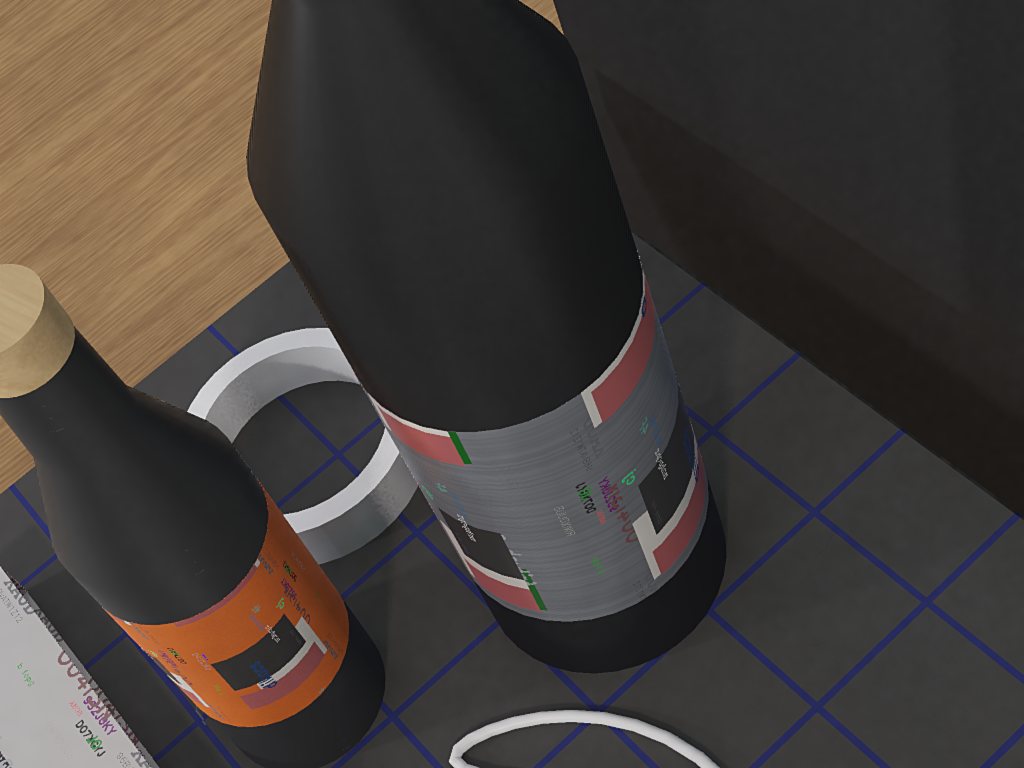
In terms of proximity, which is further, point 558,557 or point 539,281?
point 558,557

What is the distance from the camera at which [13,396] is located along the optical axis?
1.438 feet

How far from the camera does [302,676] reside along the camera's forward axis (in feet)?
1.825

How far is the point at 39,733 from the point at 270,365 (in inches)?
6.54

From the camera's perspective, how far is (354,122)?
39.4 cm

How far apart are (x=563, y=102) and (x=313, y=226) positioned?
67 millimetres

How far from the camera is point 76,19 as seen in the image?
6.098ft

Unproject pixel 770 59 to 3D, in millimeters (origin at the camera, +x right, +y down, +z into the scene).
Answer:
(97, -121, 646)

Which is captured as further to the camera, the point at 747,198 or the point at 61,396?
the point at 747,198

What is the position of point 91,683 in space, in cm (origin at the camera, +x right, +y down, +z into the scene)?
(-15.6, 11.1, 64.1)

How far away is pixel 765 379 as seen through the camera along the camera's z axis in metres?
0.643

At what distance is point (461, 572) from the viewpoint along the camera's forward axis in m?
0.629

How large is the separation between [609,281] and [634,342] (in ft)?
0.099

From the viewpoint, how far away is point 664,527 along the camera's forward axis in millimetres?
540

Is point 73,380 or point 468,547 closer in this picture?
point 73,380

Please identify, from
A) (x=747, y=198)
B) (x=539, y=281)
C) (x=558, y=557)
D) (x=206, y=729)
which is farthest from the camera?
(x=747, y=198)

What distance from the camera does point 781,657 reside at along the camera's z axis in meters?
0.579

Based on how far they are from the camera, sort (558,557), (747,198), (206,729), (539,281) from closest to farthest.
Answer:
1. (539,281)
2. (558,557)
3. (206,729)
4. (747,198)

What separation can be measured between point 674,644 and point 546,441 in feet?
0.467

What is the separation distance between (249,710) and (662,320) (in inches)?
8.80

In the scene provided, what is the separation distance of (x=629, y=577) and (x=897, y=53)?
0.640ft

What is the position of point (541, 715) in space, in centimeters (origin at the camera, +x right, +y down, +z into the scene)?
(1.0, 11.2, 58.4)

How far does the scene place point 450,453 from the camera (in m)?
0.483
